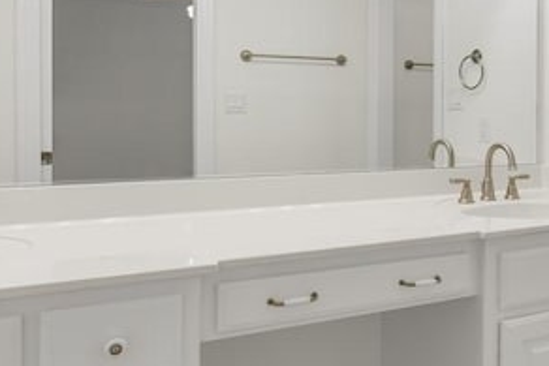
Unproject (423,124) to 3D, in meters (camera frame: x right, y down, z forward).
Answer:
(0.52, -0.20, 1.92)

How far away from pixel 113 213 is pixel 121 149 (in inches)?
6.8

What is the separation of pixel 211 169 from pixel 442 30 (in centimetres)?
94

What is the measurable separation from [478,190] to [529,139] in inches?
11.9

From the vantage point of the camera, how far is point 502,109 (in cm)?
199

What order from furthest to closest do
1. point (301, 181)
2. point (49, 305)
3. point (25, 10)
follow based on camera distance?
point (301, 181) > point (25, 10) > point (49, 305)

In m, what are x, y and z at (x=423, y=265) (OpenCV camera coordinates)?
(0.37, 0.20, 1.38)

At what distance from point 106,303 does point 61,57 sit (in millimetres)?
743

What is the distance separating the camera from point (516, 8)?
1.98 metres

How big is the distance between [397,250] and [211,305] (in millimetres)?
435

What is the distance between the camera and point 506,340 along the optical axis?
4.72 feet

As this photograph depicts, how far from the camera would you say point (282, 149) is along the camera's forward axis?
177 cm

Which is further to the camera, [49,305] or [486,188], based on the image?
[486,188]

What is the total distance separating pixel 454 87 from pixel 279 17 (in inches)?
26.8

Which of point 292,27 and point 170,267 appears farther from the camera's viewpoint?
point 292,27

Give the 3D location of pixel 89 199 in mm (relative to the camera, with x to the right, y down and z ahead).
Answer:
(-474, 35, 1600)

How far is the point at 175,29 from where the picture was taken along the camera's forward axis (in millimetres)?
1633

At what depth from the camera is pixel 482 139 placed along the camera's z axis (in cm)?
197

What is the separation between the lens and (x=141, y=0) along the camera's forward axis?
1591 mm

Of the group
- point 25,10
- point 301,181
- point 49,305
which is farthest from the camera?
point 301,181

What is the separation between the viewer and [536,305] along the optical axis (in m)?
1.47

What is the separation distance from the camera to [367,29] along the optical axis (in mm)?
1821

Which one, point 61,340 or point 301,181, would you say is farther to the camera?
point 301,181
